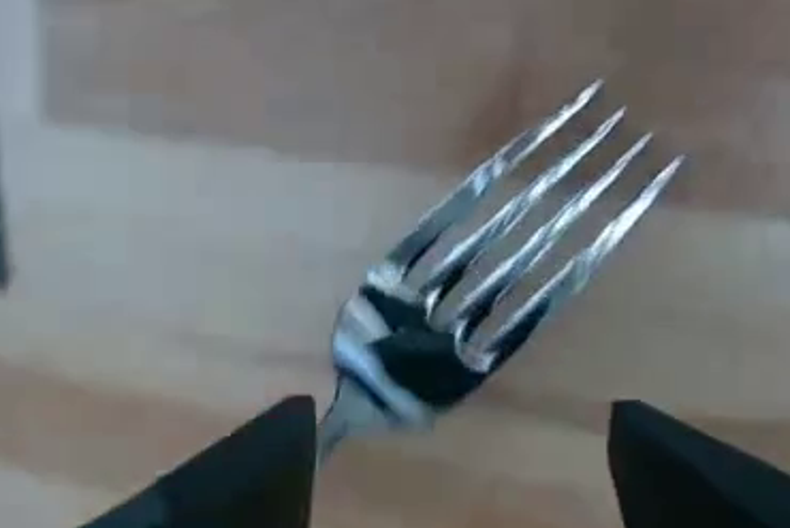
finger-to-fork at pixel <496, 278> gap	1.2 inches
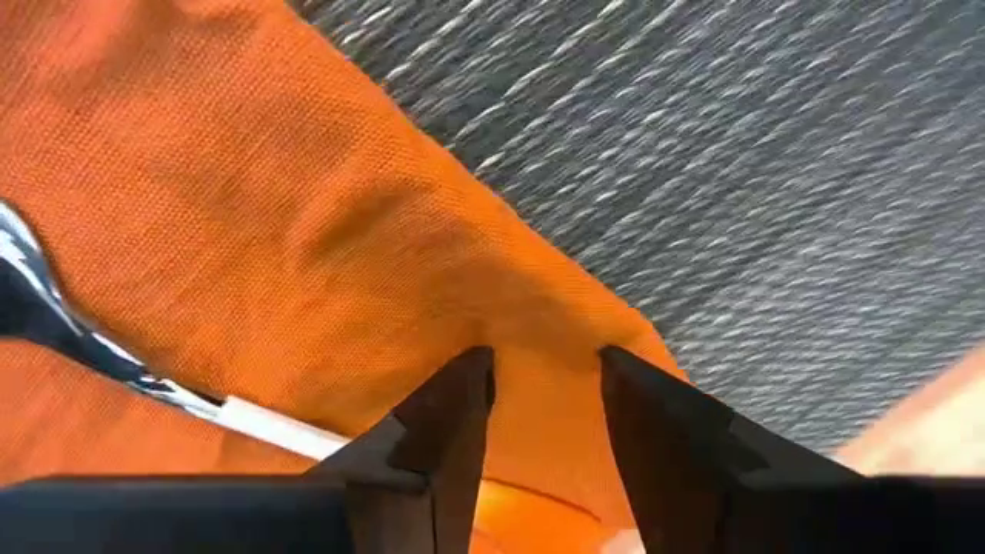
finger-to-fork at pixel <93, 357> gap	3.4 inches
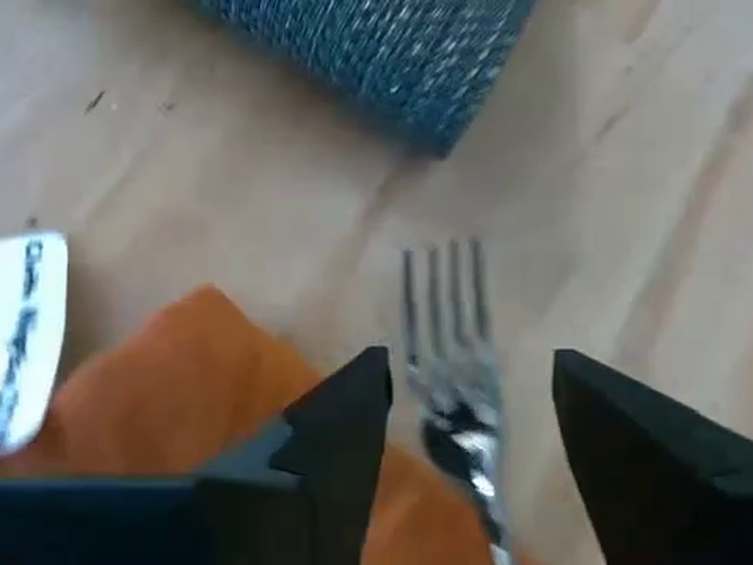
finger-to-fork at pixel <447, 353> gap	1.4 inches
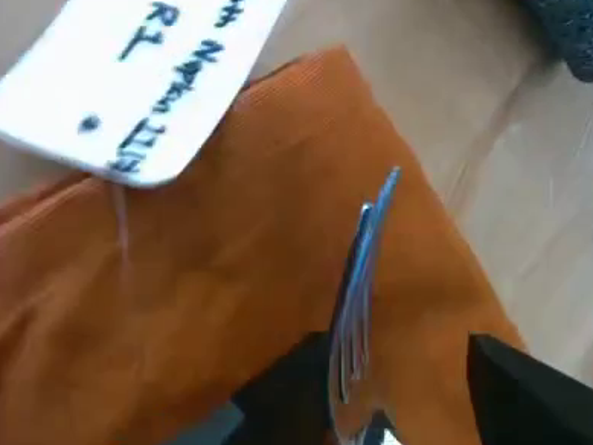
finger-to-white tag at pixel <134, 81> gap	3.0 inches
